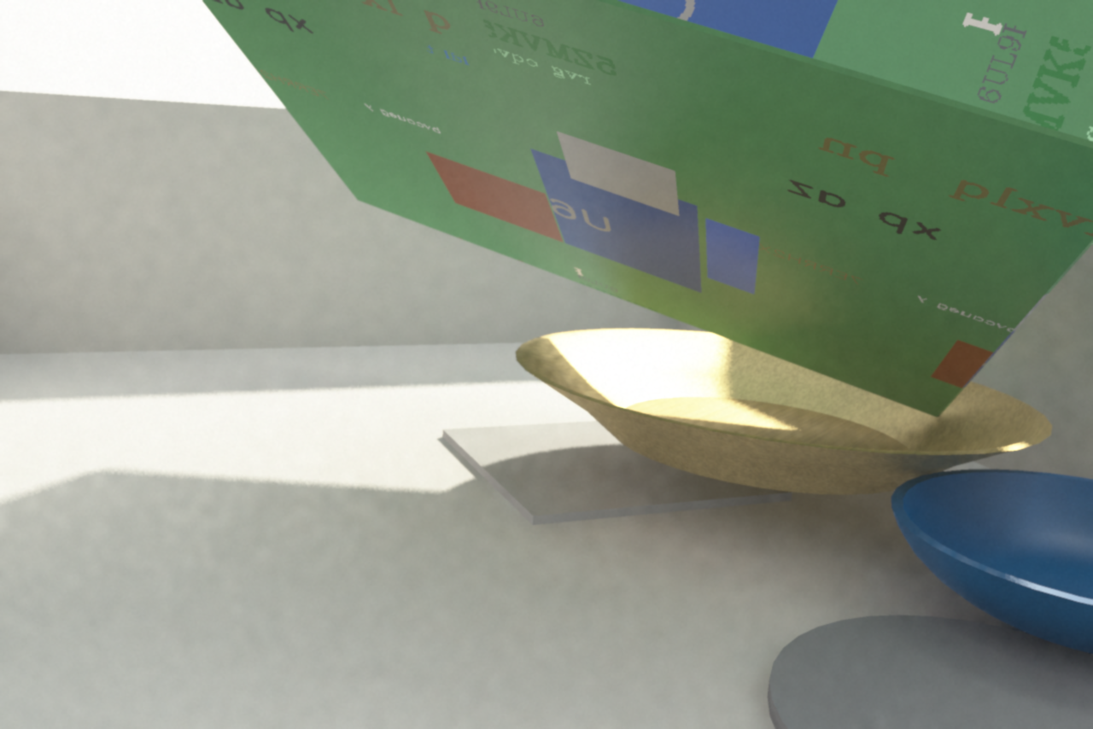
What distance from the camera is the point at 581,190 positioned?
30.0cm

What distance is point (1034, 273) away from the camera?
0.753 ft

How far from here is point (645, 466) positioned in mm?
361

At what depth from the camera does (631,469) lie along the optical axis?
1.168ft

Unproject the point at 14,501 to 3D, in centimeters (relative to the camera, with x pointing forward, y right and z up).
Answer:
(30.2, -15.4, -4.0)

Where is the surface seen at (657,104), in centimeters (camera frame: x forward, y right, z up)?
(23.1, 2.5, 5.8)

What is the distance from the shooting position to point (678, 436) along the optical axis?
0.914 ft

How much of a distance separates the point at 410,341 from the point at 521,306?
0.210ft

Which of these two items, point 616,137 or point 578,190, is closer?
point 616,137

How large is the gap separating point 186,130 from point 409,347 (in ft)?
0.492

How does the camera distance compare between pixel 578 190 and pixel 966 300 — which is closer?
pixel 966 300

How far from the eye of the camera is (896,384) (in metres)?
0.341

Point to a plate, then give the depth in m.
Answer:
(768, 409), 0.378 m

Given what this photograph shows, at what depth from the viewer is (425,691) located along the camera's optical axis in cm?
21.4

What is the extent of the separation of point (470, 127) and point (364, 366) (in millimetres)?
224

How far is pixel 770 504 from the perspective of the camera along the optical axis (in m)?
0.338

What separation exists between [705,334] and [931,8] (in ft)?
0.769

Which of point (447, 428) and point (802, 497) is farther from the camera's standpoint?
point (447, 428)
